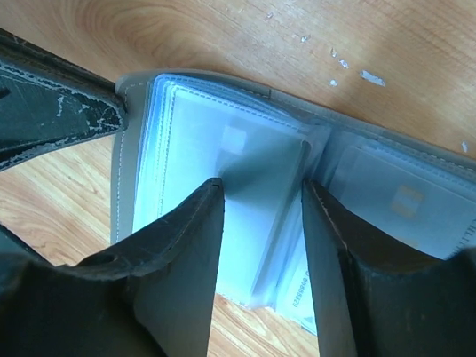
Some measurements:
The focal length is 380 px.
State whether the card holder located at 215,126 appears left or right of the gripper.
left

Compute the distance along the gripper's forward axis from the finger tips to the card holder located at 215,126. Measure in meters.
0.015 m

